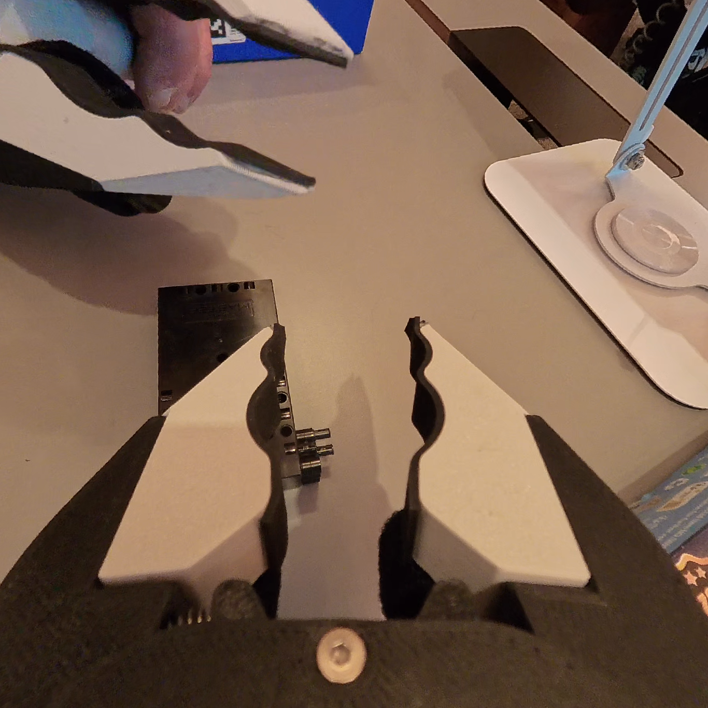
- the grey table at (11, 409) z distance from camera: 19.1cm
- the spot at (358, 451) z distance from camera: 20.5cm
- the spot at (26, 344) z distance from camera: 20.9cm
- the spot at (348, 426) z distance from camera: 21.1cm
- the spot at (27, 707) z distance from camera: 4.6cm
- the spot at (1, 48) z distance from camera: 13.0cm
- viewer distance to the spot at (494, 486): 7.6cm
